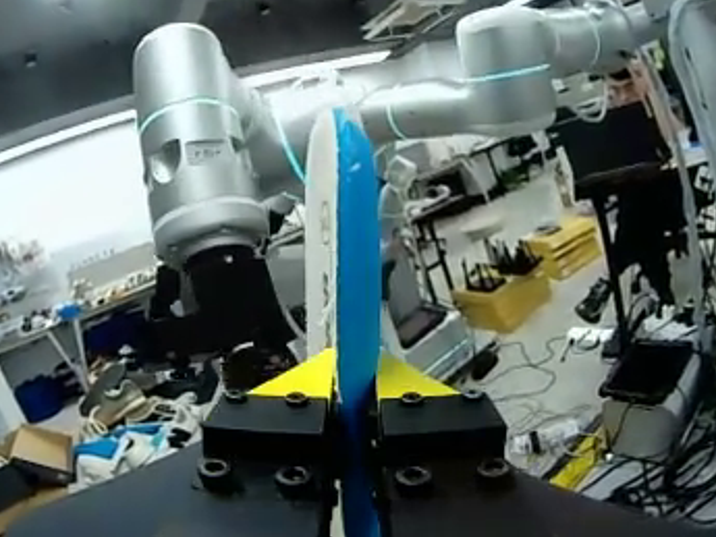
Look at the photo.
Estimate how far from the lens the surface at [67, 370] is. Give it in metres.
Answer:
3.65
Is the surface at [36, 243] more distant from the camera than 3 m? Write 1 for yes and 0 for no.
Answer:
1
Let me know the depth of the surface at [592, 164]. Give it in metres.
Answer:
1.40
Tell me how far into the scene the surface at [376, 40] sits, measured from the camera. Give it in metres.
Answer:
5.20
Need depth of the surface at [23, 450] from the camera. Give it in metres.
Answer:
1.02
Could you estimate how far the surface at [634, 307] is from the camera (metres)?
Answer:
1.66
